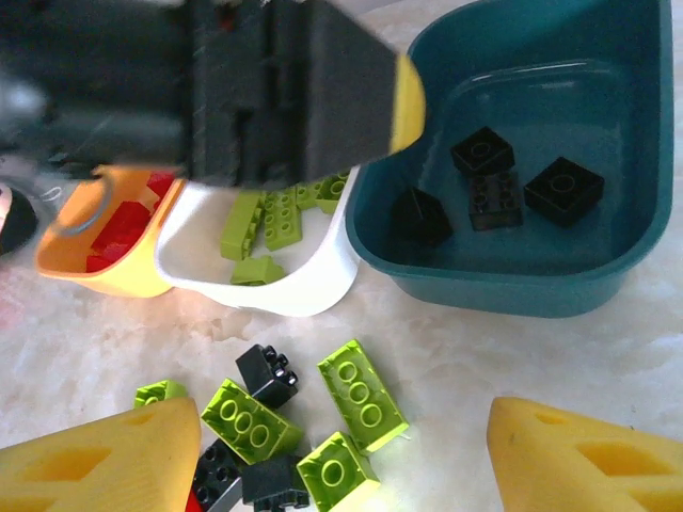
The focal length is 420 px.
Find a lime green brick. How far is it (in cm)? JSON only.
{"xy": [368, 410], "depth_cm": 24.7}
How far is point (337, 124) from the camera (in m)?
0.14
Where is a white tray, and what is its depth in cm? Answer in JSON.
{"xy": [321, 264], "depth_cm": 25.6}
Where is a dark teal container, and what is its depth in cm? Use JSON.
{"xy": [568, 77], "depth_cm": 32.4}
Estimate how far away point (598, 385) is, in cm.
21.5
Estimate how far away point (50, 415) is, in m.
0.37
